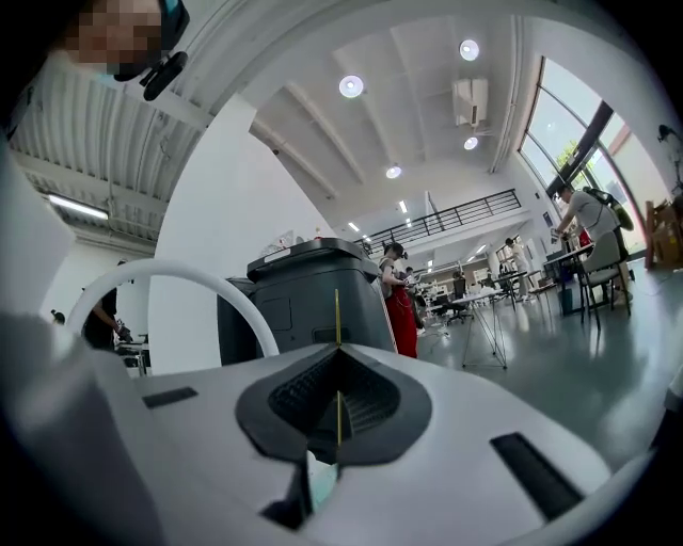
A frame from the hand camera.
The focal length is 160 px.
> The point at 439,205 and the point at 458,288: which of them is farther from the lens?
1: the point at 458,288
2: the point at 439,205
2
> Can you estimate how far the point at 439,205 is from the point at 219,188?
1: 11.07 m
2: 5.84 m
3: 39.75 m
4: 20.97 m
2
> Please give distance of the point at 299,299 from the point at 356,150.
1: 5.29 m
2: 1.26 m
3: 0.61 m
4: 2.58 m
1
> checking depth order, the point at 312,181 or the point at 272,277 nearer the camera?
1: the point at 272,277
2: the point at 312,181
1
